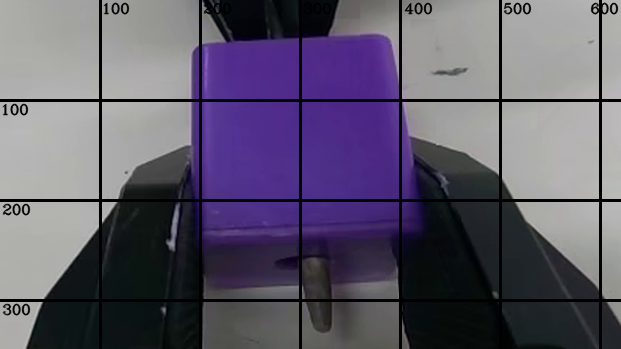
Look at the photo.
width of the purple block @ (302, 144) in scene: 28 mm
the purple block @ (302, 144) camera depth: 80 mm
